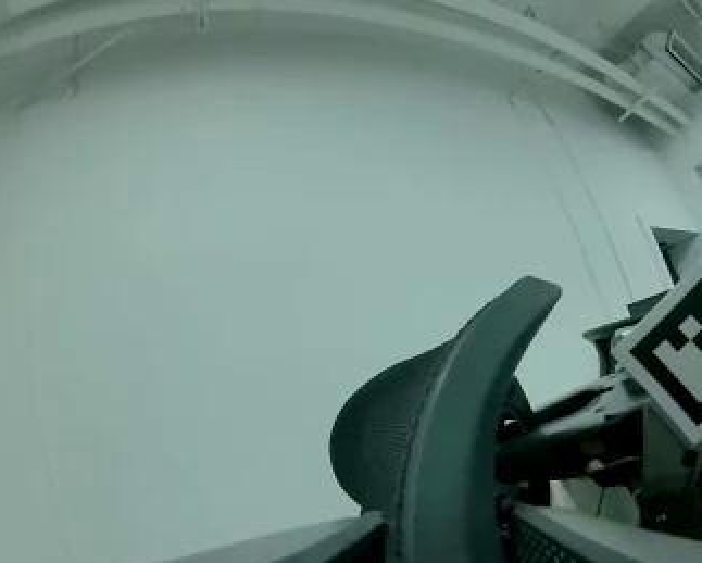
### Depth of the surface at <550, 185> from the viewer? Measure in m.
1.66 m

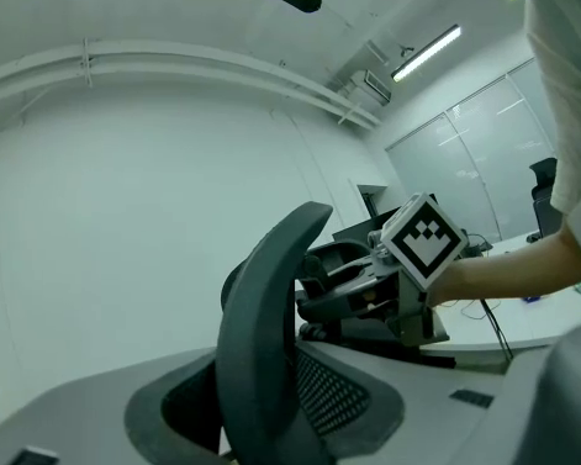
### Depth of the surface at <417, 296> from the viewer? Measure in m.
0.16 m

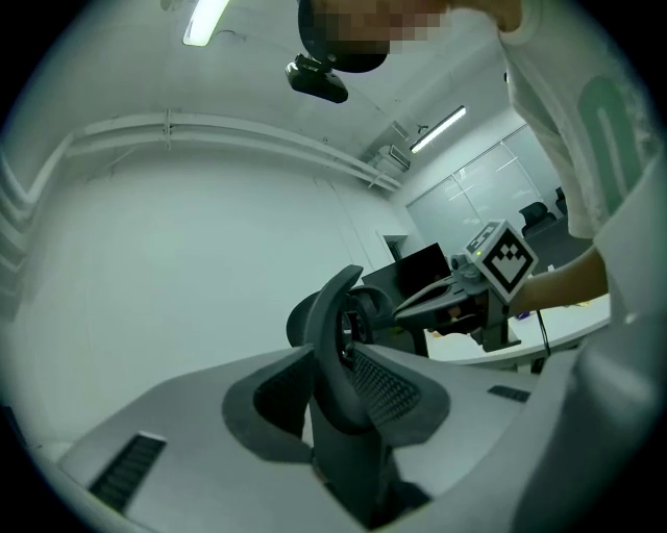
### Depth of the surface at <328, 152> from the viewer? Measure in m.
1.98 m

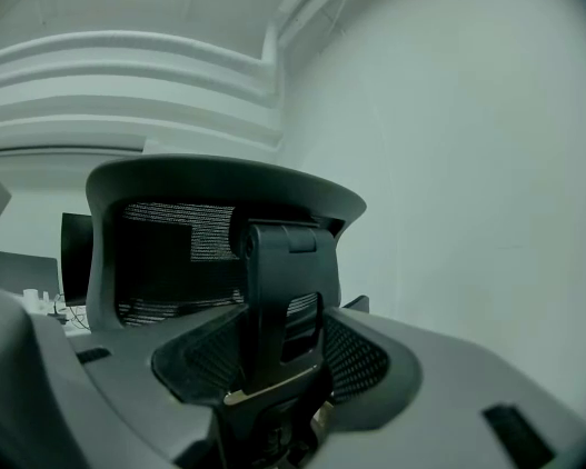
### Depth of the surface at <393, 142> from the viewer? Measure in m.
0.61 m

